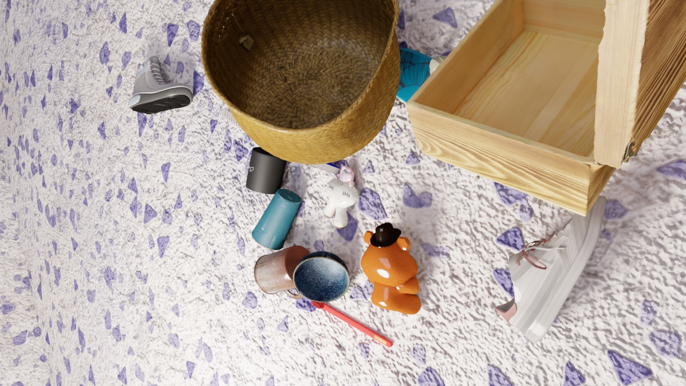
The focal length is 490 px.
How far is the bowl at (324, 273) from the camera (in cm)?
99.8
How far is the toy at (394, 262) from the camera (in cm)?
87.9
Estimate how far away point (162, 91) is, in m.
1.322
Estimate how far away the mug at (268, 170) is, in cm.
110.8
